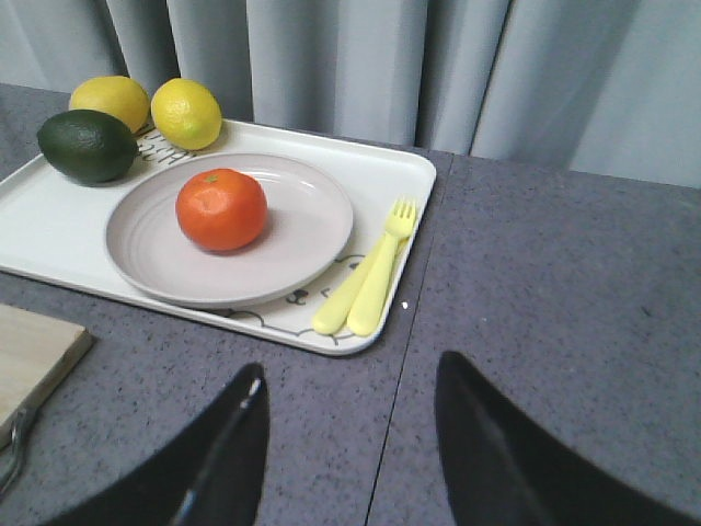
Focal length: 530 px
Could you tell me how far apart the plate at (297,247) and the tray at (411,176) really are? No need to be exact. -> 0.15 meters.
How much distance separates the camera from the plate at (297,247)? No need to be exact. -> 0.45 meters.
Using depth, how far is the point at (263,464) from the point at (284,307)? No need to be exact. -> 0.30 meters.
From where the camera stands, is the point at (307,444) or the point at (169,98) closer? -> The point at (307,444).
Which one is more in the foreground, the tray at (411,176) or the point at (284,307)? -> The point at (284,307).
